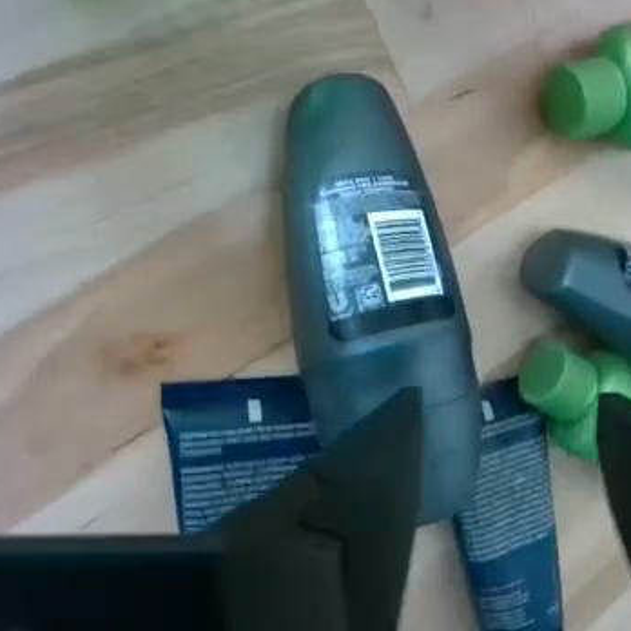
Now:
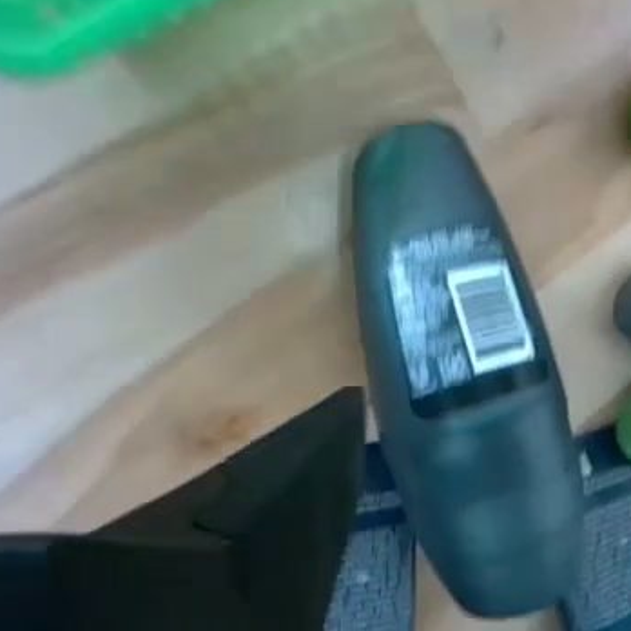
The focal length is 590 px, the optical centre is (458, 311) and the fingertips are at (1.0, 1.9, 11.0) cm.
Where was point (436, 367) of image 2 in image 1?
[353, 294]
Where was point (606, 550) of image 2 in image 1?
[503, 487]
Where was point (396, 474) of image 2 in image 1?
[312, 399]
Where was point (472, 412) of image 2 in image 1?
[384, 337]
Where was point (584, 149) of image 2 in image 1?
[499, 122]
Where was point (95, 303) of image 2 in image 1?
[21, 220]
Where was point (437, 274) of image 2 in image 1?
[360, 212]
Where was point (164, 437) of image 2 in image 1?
[85, 358]
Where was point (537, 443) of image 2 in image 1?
[442, 370]
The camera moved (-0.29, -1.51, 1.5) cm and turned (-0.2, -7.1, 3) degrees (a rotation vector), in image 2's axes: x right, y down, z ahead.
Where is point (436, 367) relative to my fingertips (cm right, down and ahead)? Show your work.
Match in image 1: (353, 294)
Lens distortion: small
With the camera's turn undone = (353, 294) rotated by (0.2, 7.1, -3) degrees = (426, 296)
Disparity in y = 296 − 367 = -71 px
Pixels from centre = 296 − 311 = -15 px
Depth = (focal length × move down − pixels from centre × move ahead) ÷ disparity = (590 × (-1.51) − (-15) × 1.5) ÷ (-71) = (-890.9 − (-22.5)) ÷ (-71) = -868.4 ÷ (-71) = 12.2 cm
Right of the camera = (x − centre x) × depth ÷ focal length = (436 − 458) × 12.2 ÷ 590 = -0.5 cm
Down from the camera = (y − centre y) × depth ÷ focal length = (367 − 311) × 12.2 ÷ 590 = 1.2 cm
Offset = (right, down, depth) − fingertips = (-0.5, 1.2, 12.2) − (1.0, 1.9, 11.0) = (-1.5, -0.7, 1.2) cm
If I closed now, would that point be between the fingertips? maybe
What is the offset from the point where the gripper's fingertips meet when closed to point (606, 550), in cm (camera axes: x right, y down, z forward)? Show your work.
Match in image 1: (503, 487)
Lens distortion: small
With the camera's turn undone = (503, 487) rotated by (0.2, 7.1, -3) degrees = (587, 483)
Disparity in y = 483 − 550 = -67 px
Pixels from centre = 483 − 311 = 172 px
Depth = (focal length × move down − pixels from centre × move ahead) ÷ disparity = (590 × (-1.51) − 172 × 1.5) ÷ (-67) = (-890.9 − 258) ÷ (-67) = -1148.9 ÷ (-67) = 17.1 cm
Right of the camera = (x − centre x) × depth ÷ focal length = (606 − 458) × 17.1 ÷ 590 = 4.3 cm
Down from the camera = (y − centre y) × depth ÷ focal length = (550 − 311) × 17.1 ÷ 590 = 6.9 cm
Offset = (right, down, depth) − fingertips = (4.3, 6.9, 17.1) − (1.0, 1.9, 11.0) = (3.3, 5.0, 6.1) cm
If I closed now, would that point be between the fingertips? no
